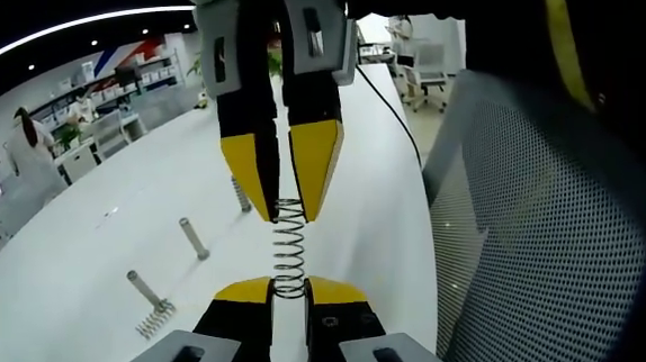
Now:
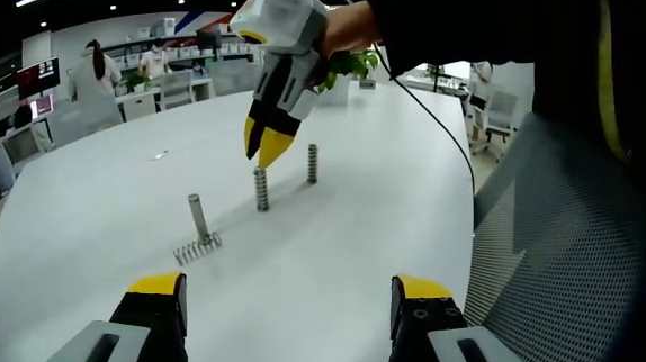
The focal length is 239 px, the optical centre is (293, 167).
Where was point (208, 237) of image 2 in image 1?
[162, 305]
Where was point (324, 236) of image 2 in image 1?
[270, 271]
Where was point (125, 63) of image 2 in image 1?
[55, 121]
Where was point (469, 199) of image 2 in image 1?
[418, 176]
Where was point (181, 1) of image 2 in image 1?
[94, 42]
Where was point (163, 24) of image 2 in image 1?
[82, 70]
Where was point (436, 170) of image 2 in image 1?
[374, 153]
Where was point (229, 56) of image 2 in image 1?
[151, 85]
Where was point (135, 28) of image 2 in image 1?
[56, 82]
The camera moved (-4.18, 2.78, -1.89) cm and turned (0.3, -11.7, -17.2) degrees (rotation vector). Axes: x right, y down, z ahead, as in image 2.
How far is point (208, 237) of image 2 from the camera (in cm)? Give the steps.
Same point in image 1: (162, 305)
Lens distortion: too large to triangulate
Estimated depth ≈ 24.0 cm
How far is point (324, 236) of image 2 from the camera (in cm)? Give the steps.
Same point in image 1: (270, 271)
Lens distortion: too large to triangulate
Estimated depth ≈ 25.1 cm
